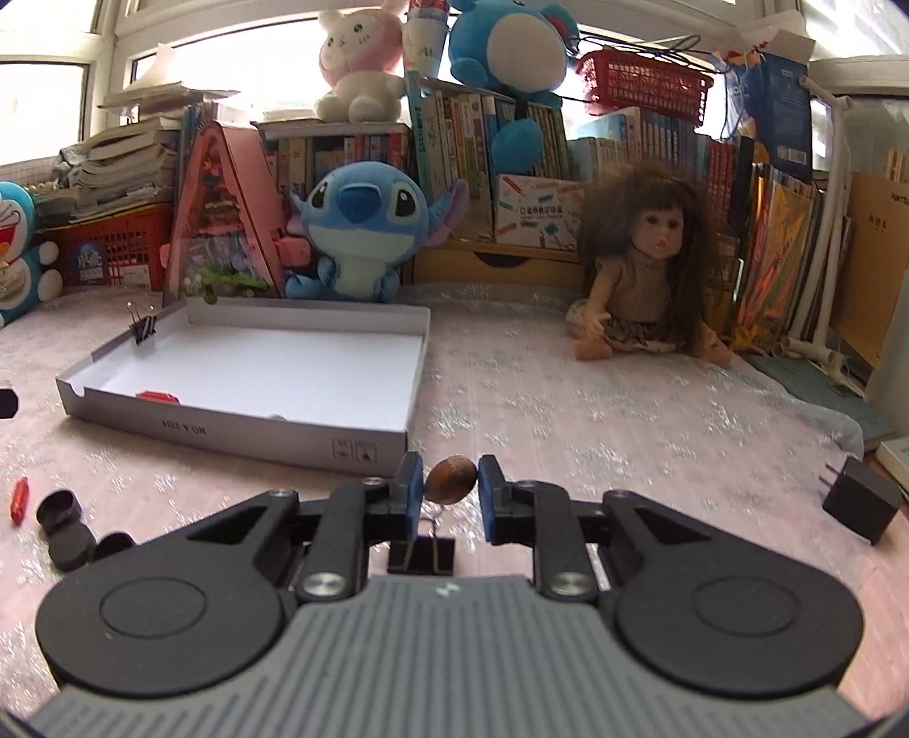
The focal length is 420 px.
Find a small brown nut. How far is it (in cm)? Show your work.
Location: (449, 490)
Opposite edges: (439, 503), (463, 456)
Apparent span = √((463 − 439)² + (503 − 456)²) = 53 px
Actual span ≈ 1.9 cm
Distance from the camera = focal length × actual span / apparent span = 420 × 1.9 / 53 = 15.1 cm
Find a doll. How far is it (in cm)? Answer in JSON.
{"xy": [645, 239], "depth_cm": 43.1}
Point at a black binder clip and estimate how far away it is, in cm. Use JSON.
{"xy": [143, 326], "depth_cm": 35.3}
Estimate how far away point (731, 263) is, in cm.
52.8
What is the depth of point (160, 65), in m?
0.44
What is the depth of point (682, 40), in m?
0.48
